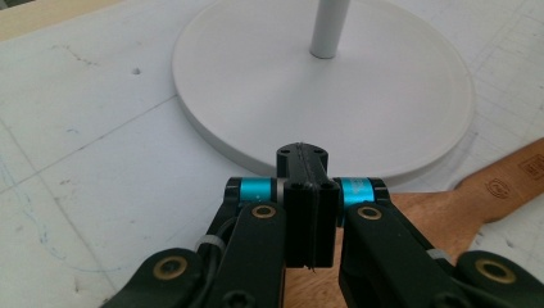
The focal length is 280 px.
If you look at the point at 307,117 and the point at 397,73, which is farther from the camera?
the point at 397,73

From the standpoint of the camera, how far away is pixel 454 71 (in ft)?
0.645

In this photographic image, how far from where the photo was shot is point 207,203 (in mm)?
140

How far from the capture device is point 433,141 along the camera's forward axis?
0.157 m

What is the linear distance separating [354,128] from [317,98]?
0.031 m

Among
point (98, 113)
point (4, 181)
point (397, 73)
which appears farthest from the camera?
point (397, 73)

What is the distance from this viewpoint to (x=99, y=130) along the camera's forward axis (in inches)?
6.37

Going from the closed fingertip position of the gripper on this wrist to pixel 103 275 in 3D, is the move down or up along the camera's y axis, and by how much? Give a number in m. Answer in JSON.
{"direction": "down", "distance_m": 0.044}

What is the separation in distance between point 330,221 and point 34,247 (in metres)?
0.133

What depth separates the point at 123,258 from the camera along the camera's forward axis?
12.2 cm

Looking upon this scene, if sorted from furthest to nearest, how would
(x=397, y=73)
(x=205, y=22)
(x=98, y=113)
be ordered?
(x=205, y=22) > (x=397, y=73) > (x=98, y=113)

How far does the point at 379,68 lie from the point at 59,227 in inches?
8.14

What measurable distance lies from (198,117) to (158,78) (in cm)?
5.8

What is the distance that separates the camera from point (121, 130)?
163 millimetres

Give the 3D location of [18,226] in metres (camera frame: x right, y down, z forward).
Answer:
(-0.117, 0.033, 0.127)

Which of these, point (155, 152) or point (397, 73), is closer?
point (155, 152)

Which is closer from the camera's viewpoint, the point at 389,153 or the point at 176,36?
the point at 389,153

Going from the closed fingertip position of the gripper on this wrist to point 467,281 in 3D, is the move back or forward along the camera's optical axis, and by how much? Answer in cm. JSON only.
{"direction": "back", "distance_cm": 6.7}

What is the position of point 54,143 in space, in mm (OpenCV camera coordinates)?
(-122, -6, 155)

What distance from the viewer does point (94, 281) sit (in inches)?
4.57

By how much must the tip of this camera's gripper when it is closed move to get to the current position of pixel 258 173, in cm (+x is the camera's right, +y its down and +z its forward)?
(-1.7, 0.3, 3.7)

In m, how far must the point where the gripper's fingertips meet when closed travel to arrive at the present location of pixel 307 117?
0.057

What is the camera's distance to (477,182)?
0.146 meters

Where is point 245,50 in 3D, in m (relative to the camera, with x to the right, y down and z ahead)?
(-0.019, -0.073, 0.195)

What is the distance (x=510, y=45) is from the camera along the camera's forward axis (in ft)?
0.788

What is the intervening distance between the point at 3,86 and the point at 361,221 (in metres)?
0.232

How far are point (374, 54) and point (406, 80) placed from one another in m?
0.031
